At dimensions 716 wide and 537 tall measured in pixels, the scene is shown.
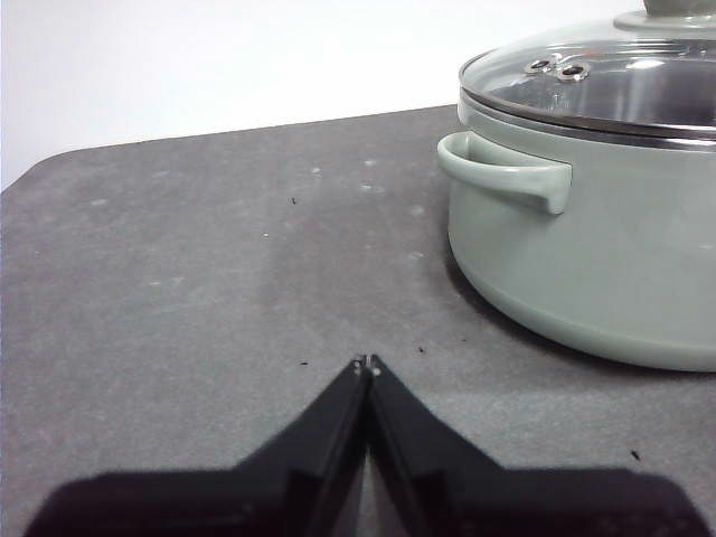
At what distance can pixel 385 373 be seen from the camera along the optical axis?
0.116m

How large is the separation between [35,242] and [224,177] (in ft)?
0.660

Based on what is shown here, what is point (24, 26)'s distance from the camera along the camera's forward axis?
641 millimetres

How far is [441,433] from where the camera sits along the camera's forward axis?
0.090 metres

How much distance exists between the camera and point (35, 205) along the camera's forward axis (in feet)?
1.841

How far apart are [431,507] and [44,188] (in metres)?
0.680

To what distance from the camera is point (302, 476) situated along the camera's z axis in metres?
0.063

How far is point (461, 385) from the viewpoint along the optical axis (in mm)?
286

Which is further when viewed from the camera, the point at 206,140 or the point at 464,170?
the point at 206,140

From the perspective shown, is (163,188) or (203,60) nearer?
(163,188)

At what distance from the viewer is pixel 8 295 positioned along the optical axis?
40.4cm

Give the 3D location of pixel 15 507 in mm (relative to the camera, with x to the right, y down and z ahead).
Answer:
(-169, 114, 242)

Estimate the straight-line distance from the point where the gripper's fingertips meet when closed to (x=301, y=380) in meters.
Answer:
0.176

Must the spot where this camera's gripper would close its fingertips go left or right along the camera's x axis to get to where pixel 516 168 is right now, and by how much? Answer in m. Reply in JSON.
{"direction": "right", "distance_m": 0.070}

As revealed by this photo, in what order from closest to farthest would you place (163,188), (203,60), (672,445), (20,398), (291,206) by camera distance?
(672,445) → (20,398) → (291,206) → (163,188) → (203,60)

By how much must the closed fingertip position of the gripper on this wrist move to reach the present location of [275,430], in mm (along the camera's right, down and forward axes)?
(-48, 59, 137)

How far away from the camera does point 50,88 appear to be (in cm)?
68.4

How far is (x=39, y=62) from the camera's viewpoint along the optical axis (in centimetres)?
66.5

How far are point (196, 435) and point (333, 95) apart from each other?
596 mm

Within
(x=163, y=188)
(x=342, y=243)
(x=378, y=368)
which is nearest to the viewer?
(x=378, y=368)

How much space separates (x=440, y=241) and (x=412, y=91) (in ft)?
1.386

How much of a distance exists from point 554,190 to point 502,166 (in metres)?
0.033

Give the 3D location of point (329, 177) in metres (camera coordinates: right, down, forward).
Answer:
(-0.041, -0.102, 0.565)

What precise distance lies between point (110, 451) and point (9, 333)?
159mm

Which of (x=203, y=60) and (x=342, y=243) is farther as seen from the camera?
(x=203, y=60)

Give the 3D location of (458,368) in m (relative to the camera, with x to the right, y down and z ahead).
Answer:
(0.053, 0.058, 0.297)

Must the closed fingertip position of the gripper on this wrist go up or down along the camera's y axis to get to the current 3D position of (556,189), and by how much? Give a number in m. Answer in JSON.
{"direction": "up", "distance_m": 0.064}
